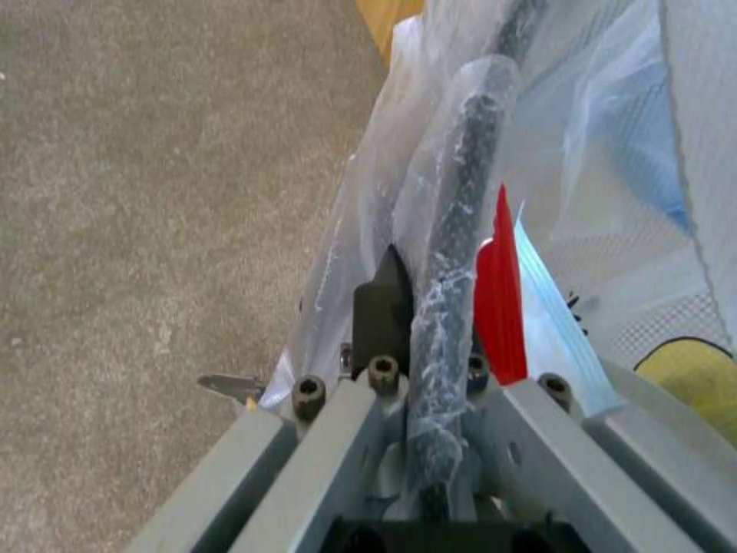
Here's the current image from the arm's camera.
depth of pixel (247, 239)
0.445 metres.
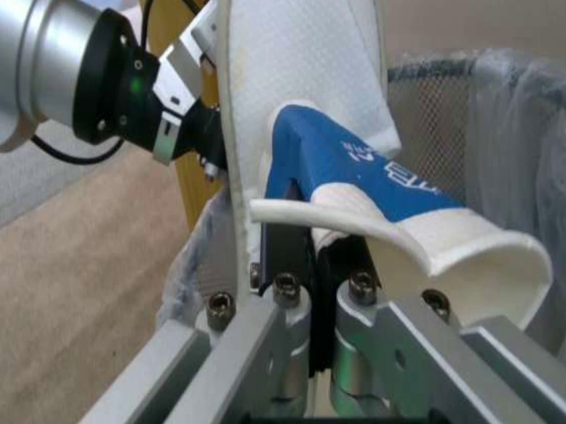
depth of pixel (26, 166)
0.982 metres.
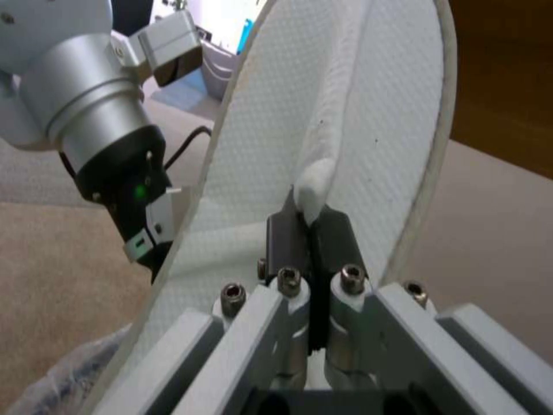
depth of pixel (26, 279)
0.547 metres.
